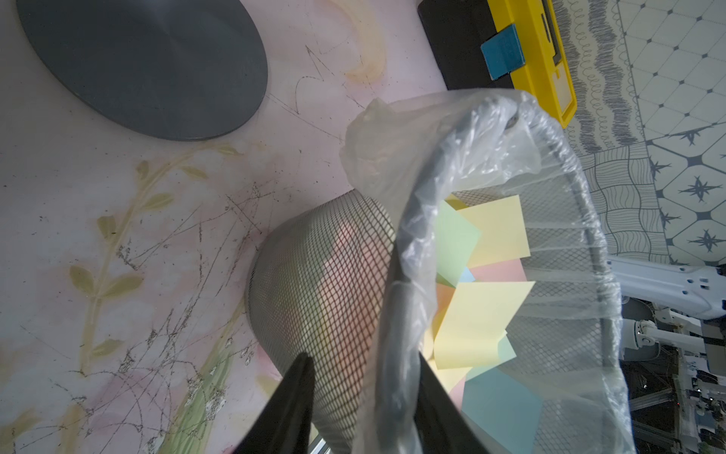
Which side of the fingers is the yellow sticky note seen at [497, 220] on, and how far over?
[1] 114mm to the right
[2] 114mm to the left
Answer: 1
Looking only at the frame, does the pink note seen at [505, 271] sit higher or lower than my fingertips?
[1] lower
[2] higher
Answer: 2
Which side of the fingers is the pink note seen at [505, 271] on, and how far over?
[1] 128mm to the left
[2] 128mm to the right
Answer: 2
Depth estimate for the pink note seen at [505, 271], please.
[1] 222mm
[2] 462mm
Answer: 1
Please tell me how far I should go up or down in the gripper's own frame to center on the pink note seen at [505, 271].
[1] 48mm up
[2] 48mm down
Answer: 2
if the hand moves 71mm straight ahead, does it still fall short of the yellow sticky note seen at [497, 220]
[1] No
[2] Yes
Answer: 2
